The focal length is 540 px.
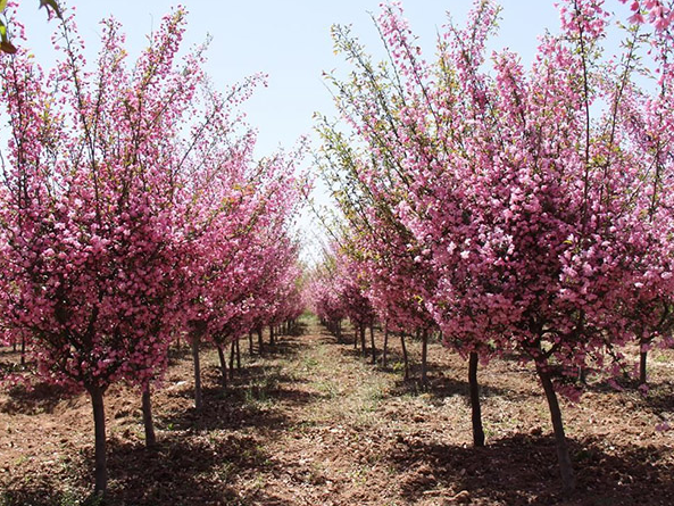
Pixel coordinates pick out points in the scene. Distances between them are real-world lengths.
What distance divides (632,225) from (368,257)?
4.93 m

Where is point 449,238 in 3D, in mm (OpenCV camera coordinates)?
(1461, -191, 7084)

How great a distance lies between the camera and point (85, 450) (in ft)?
30.4

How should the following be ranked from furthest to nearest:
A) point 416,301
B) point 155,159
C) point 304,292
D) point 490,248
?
point 304,292
point 416,301
point 155,159
point 490,248

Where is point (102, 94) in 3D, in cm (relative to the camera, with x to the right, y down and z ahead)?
(-337, -227, 778)

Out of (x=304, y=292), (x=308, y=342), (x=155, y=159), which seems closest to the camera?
(x=155, y=159)

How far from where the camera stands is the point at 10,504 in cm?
701

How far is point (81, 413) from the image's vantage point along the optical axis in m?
11.9

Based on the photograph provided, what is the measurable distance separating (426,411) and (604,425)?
364cm

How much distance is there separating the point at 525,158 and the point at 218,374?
48.3ft

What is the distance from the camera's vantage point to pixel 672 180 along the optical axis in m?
10.9

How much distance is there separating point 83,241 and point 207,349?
21.0m

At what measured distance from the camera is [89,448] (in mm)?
9376

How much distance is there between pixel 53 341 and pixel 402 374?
1283 centimetres

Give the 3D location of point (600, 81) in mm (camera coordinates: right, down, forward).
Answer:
(3525, -2294, 7335)

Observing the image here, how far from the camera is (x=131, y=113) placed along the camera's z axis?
7.86 metres

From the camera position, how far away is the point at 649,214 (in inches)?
274

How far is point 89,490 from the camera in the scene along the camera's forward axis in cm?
758

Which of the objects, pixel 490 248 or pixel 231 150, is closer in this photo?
pixel 490 248

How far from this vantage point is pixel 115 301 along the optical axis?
699cm

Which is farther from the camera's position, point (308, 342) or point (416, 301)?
point (308, 342)

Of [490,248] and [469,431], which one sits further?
[469,431]

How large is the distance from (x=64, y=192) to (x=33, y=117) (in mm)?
1031
